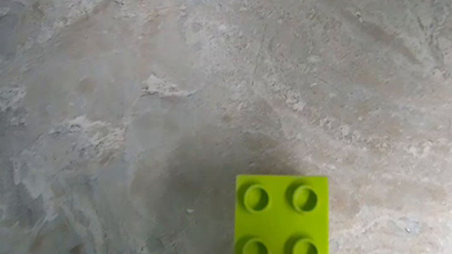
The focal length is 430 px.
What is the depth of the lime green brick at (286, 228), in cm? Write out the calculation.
True size ≈ 3.5 cm
Opposite edges: (235, 227), (328, 229)
Size in the image = √((328 - 235)² + (229 - 227)²) = 93 px
Depth = focal length · true size / size in the image = 430 · 3.5 / 93 = 16.2 cm
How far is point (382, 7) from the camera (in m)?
0.215
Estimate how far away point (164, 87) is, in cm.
20.2
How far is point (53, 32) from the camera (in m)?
0.204
